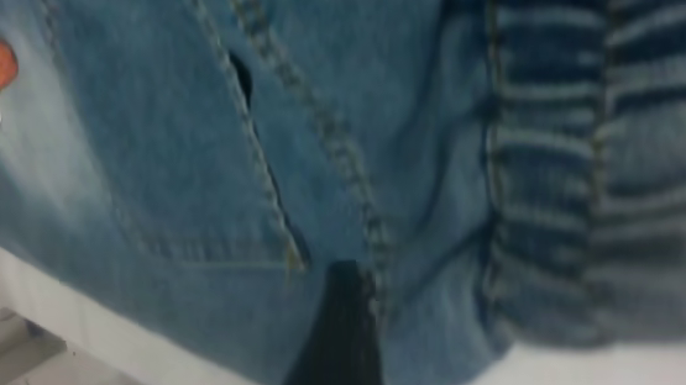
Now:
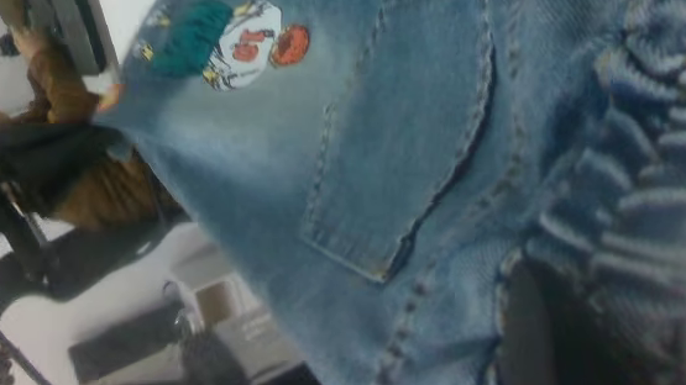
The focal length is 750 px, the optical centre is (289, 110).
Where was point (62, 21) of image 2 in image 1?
out of view
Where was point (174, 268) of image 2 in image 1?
out of view
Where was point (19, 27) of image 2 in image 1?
out of view
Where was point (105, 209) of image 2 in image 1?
out of view
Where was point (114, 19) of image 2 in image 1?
out of view
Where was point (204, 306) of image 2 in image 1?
out of view
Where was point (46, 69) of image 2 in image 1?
out of view
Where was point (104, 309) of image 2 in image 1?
out of view
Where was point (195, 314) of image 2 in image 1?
out of view
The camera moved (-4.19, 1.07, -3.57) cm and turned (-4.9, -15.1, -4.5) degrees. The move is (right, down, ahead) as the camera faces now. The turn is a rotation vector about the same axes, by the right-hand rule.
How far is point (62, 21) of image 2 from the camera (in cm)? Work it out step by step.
In image 1: out of view, so can't triangulate
Estimated depth: about 197.2 cm
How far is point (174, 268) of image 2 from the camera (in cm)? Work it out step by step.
In image 1: out of view, so can't triangulate
Estimated depth: about 354.5 cm
